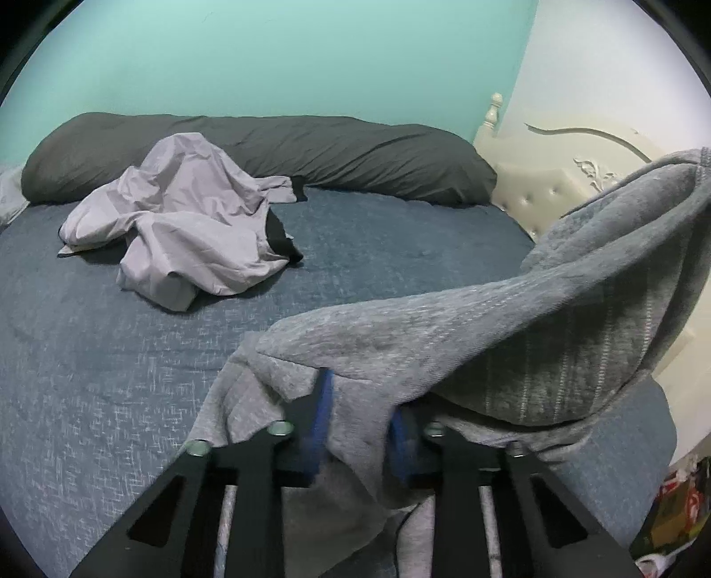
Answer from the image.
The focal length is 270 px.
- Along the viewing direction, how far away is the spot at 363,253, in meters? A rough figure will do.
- It's roughly 0.57 meters from the lens.
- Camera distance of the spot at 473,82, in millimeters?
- Close to 845 millimeters.
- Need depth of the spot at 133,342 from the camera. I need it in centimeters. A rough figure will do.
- That's 27 centimeters.
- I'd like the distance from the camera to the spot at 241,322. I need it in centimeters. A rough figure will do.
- Estimated at 35 centimeters.
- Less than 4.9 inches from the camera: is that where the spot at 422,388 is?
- Yes
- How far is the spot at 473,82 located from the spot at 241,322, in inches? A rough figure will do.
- approx 52 inches
